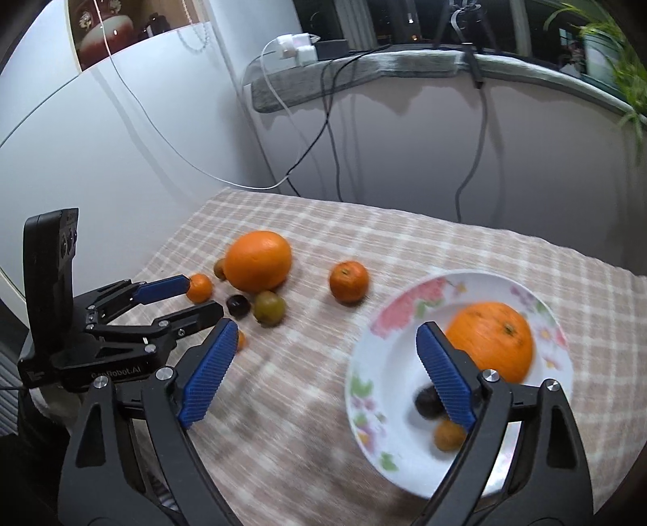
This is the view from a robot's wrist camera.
Q: The white floral plate at [409, 307] is it farther from camera than the small orange-brown fruit at [449, 435]?
A: yes
Q: Point [330, 379] is it farther from camera than the dark plum at [429, 402]?
A: yes
Q: Point [175, 128] is it farther from camera than point [362, 365]?
A: yes
Q: Point [148, 107] is it farther from camera than point [317, 377]?
A: yes
Q: Point [337, 359] is it farther from camera than point [129, 220]?
A: no
Q: What distance is there between the white floral plate at [409, 307] and the small orange-brown fruit at [449, 435] in mm?
A: Best guess: 106 mm.
